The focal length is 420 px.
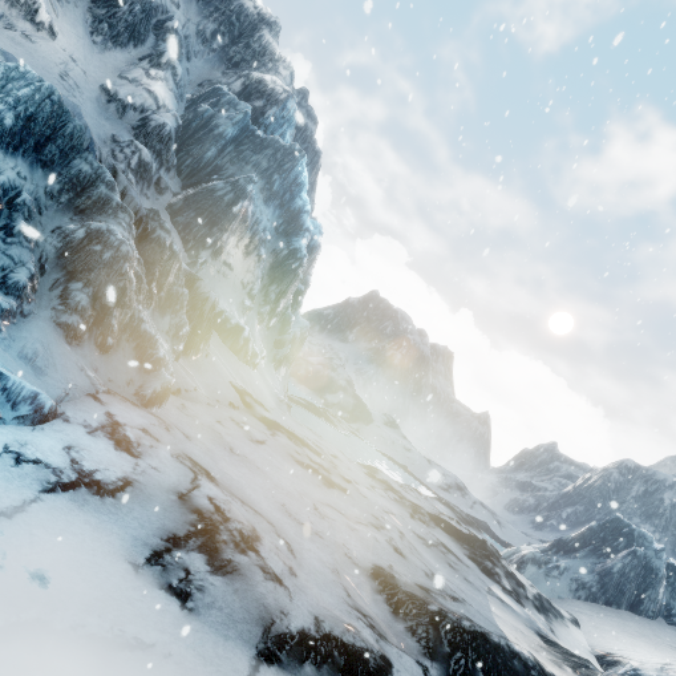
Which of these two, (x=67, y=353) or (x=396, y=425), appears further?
(x=396, y=425)

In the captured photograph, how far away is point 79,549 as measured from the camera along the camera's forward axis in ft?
17.6

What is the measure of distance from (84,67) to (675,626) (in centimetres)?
4398

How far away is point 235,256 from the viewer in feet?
83.9

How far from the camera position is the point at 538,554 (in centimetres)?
2621

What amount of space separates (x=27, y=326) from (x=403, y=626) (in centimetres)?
960

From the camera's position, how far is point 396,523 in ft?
55.3

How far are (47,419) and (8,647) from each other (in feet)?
13.3

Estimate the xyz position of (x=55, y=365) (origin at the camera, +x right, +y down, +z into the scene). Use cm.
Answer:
(-548, 58, 860)

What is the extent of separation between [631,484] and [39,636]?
276 ft

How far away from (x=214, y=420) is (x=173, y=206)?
552 inches

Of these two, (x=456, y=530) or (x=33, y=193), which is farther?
(x=456, y=530)

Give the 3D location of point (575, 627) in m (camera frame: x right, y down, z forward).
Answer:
(12.24, 14.92, 20.40)

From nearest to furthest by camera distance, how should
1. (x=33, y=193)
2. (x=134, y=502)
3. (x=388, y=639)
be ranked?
(x=134, y=502) < (x=388, y=639) < (x=33, y=193)

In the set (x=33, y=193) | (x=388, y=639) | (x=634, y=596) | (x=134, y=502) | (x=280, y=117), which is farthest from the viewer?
(x=280, y=117)

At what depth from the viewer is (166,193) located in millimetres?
23625

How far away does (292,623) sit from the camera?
617 cm

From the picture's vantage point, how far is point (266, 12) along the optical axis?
36.1 metres

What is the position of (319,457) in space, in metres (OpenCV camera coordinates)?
(-0.74, 5.01, 17.47)

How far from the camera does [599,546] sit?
27.9 meters

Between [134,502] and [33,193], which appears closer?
[134,502]

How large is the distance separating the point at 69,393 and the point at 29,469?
2734mm

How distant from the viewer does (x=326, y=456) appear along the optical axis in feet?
60.7
